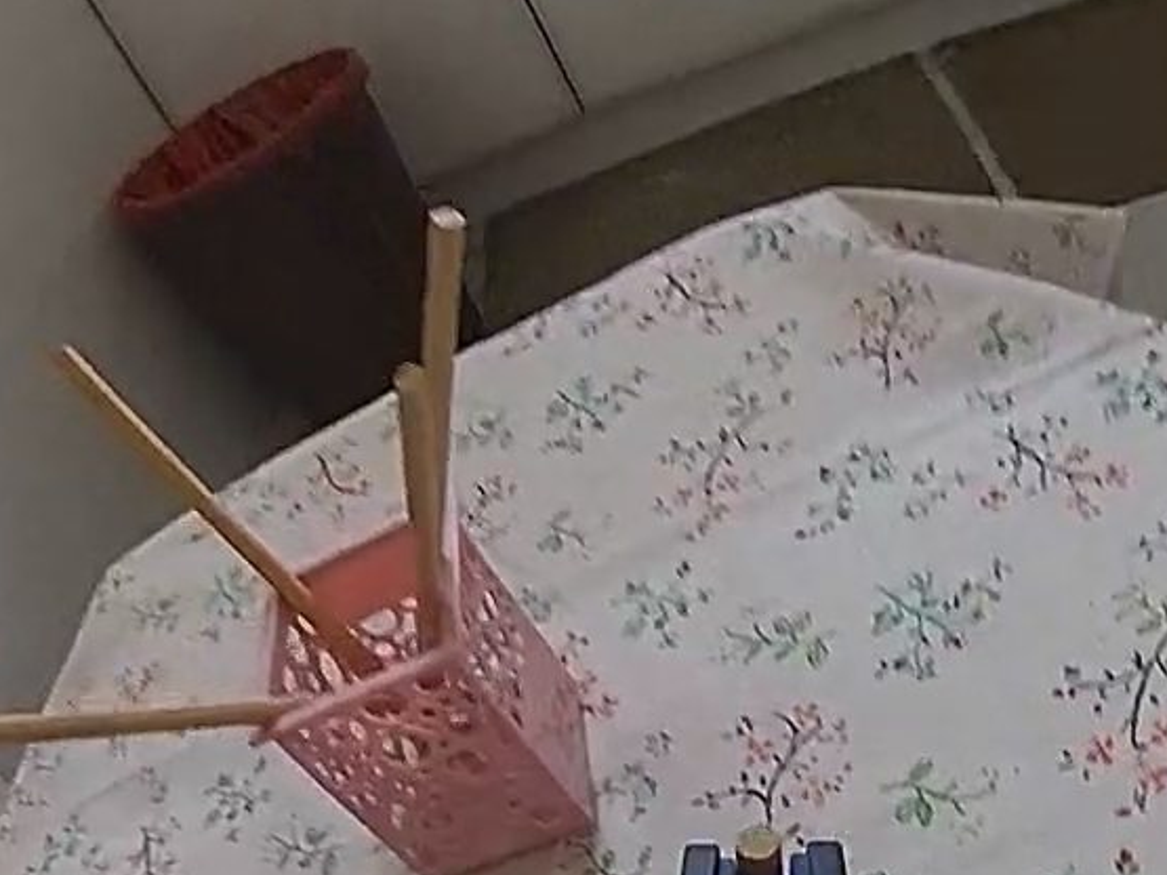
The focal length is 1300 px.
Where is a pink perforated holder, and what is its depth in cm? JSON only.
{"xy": [453, 754], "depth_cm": 40.2}
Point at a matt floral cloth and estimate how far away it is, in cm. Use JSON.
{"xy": [945, 562], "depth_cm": 46.0}
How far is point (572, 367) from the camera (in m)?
0.609
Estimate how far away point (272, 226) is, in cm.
101.5
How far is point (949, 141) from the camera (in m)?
1.157
